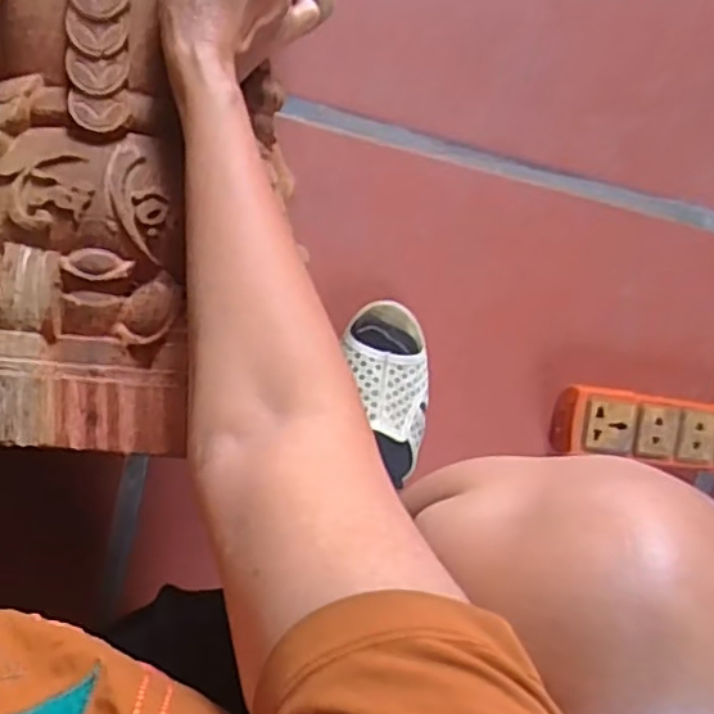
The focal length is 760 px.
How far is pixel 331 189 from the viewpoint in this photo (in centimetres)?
67.4

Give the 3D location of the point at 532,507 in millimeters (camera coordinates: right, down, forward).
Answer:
(60, 53, 271)

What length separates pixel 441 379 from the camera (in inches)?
27.48

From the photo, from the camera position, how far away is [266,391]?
31.1cm

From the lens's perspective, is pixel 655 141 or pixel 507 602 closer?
pixel 507 602

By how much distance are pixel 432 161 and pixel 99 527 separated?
426 mm

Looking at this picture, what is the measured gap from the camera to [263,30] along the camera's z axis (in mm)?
466

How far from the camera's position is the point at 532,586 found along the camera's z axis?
0.244 metres

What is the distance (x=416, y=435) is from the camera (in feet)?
2.133

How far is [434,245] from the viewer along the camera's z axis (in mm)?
703

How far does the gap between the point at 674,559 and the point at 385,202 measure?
0.496m

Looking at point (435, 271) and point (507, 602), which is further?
point (435, 271)

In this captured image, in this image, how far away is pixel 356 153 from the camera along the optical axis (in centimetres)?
68.0

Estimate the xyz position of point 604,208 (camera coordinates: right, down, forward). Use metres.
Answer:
(0.218, -0.129, 0.752)

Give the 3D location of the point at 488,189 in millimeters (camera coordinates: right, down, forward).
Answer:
(111, -143, 717)

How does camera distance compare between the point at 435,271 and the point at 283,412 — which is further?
the point at 435,271

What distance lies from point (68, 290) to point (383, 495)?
0.829ft

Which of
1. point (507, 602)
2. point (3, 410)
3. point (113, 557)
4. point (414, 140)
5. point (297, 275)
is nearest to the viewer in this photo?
point (507, 602)

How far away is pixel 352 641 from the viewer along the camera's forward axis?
0.219 metres

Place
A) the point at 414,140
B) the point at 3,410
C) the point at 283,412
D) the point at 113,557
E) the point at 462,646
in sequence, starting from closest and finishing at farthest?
1. the point at 462,646
2. the point at 283,412
3. the point at 3,410
4. the point at 113,557
5. the point at 414,140

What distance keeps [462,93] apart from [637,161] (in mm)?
169

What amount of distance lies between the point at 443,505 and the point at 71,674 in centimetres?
17.0

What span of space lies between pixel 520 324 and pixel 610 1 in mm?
289
